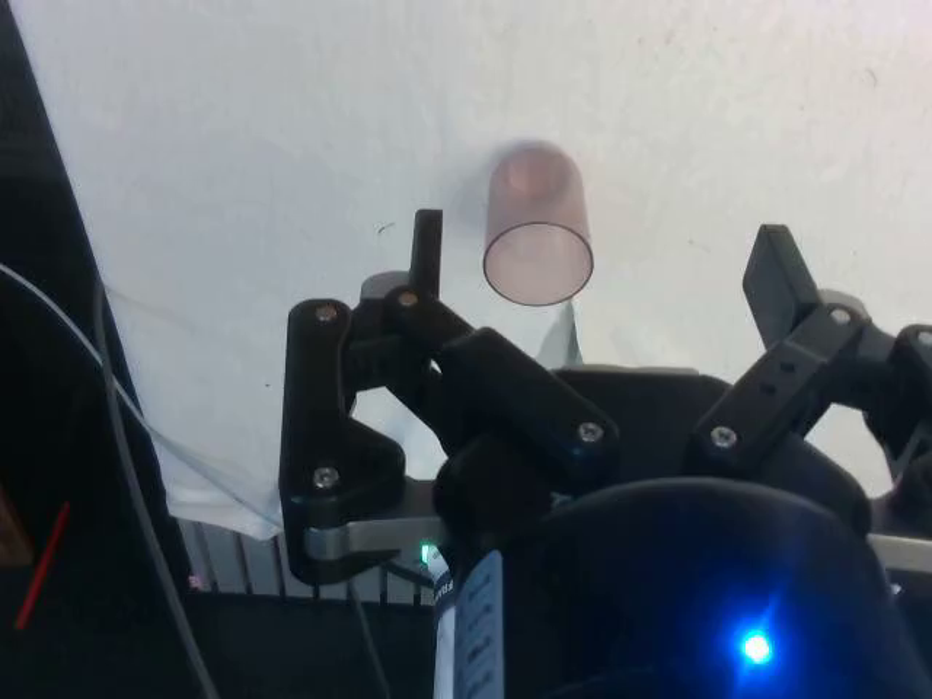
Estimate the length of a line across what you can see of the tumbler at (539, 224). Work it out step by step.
Actual span ≈ 6.2 cm
Edges: (487, 224), (587, 224)
Apparent span = 587 − 487 = 100 px
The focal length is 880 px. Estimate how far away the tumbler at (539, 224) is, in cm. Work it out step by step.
Distance from the camera = focal length × actual span ÷ apparent span = 880 × 6.2 ÷ 100 = 54.6 cm
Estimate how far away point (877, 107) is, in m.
0.560
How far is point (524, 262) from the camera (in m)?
0.547
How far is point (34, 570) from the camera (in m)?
1.038
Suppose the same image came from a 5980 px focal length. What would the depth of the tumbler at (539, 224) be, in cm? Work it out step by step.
Distance from the camera = focal length × actual span ÷ apparent span = 5980 × 6.2 ÷ 100 = 370.8 cm
